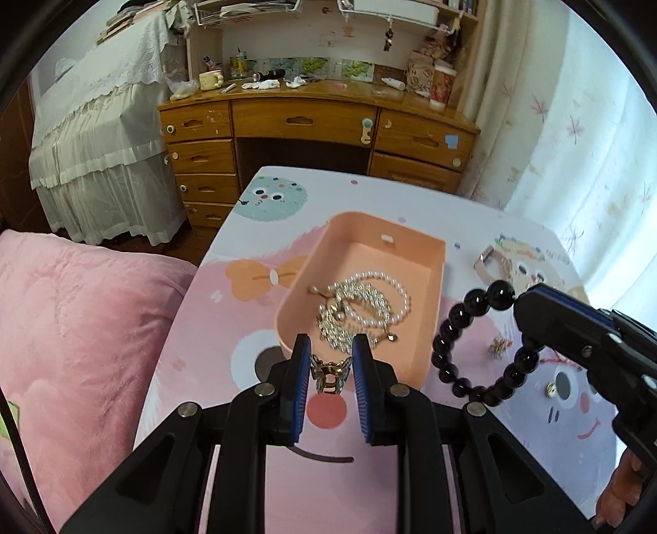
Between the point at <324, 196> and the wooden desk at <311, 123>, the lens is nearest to the point at <324, 196>.
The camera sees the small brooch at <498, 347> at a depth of 220 mm.
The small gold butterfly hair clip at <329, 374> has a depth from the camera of 120 mm.
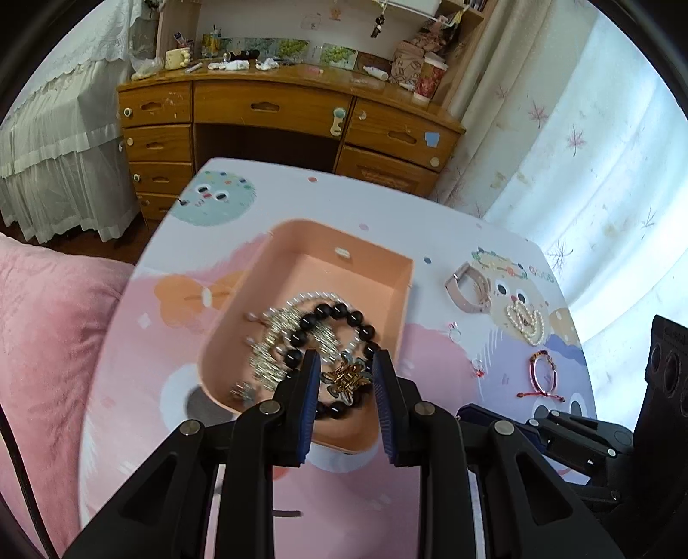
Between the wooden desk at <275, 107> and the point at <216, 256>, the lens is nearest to the point at <216, 256>.
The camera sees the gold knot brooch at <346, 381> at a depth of 195 mm.
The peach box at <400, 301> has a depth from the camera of 230 mm.
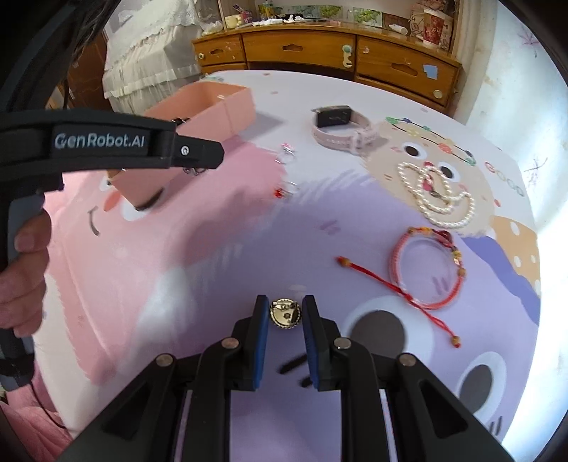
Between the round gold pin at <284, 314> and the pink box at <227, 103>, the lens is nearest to the round gold pin.
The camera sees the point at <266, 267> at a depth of 146 mm.
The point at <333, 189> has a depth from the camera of 171 mm.
